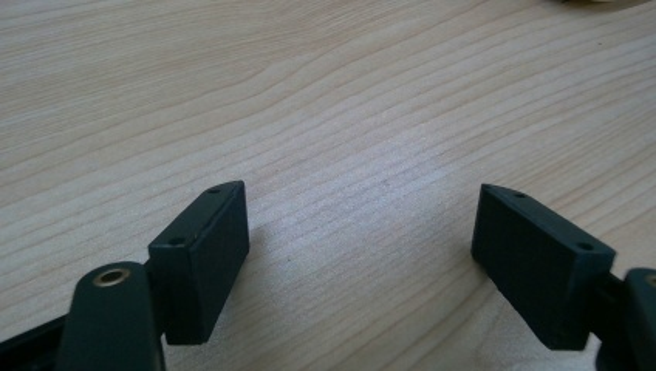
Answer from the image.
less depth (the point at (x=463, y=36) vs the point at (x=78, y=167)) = The point at (x=78, y=167)
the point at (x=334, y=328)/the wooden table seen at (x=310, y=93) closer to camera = The point at (x=334, y=328)
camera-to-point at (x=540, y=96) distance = 13.6 cm
